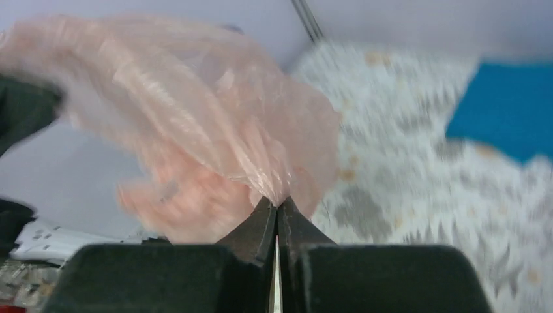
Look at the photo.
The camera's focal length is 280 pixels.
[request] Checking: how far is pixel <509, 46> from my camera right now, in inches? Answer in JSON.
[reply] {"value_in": 21.1}
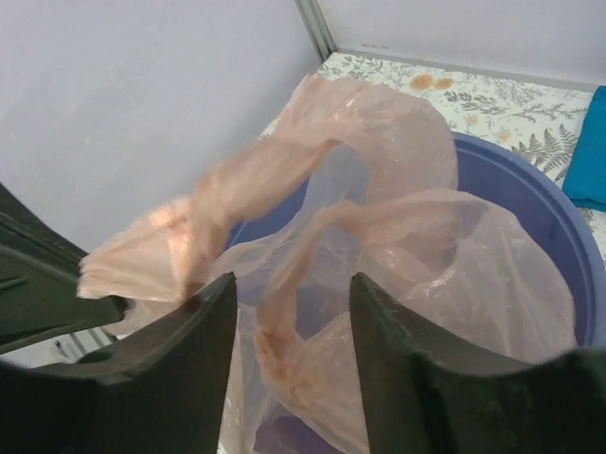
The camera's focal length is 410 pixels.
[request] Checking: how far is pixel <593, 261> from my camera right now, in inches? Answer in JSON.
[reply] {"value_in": 8.1}
